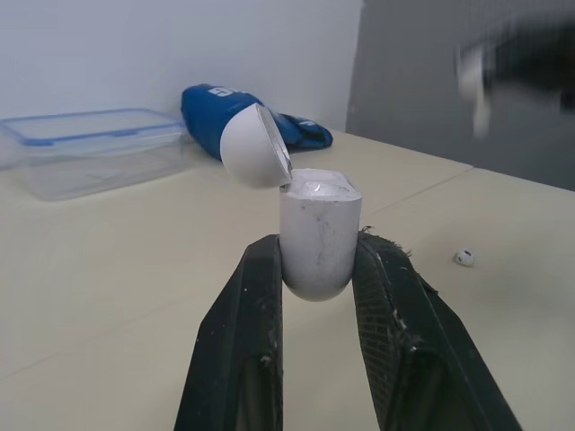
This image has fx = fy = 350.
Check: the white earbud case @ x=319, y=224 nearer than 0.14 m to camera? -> yep
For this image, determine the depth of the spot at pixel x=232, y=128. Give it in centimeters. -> Estimated at 8.4 cm.
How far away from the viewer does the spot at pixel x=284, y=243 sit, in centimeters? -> About 8.7 cm.
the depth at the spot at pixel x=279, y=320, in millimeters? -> Somewhere near 64 mm.
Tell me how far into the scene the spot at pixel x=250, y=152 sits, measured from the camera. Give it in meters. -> Approximately 0.082 m.
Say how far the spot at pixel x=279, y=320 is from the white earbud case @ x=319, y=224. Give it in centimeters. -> The distance is about 2.5 cm.
